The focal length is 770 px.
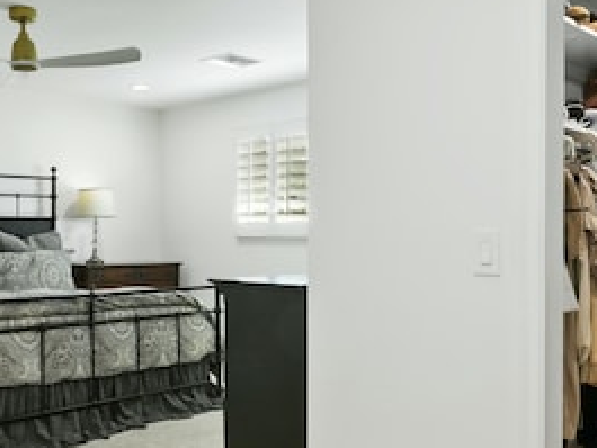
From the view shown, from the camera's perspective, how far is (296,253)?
6179mm

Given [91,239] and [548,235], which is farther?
[91,239]

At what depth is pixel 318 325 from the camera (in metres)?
2.42

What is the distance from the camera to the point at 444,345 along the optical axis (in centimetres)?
206

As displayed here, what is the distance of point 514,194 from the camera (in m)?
1.92

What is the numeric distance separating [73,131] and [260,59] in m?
2.09

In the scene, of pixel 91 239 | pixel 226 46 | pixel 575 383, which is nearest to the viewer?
pixel 575 383

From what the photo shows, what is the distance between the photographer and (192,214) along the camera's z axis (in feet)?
23.2

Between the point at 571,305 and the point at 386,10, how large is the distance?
38.3 inches

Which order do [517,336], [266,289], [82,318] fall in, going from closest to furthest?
[517,336]
[266,289]
[82,318]

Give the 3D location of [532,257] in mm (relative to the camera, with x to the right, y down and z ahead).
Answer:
(558, 87, 1882)

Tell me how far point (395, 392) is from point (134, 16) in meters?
3.00

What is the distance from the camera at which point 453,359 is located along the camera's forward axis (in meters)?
2.04

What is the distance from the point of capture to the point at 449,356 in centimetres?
205

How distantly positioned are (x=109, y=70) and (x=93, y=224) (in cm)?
165

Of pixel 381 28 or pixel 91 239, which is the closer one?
pixel 381 28

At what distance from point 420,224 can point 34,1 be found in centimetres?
282

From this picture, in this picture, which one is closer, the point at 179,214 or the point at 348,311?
the point at 348,311

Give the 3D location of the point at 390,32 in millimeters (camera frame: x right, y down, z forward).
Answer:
(254, -530, 2250)

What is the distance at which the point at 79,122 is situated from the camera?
22.0 feet

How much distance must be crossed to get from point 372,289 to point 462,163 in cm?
46

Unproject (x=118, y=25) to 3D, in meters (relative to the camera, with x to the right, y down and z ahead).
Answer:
(-1.06, -1.14, 4.55)

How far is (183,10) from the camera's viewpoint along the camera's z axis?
4300 mm
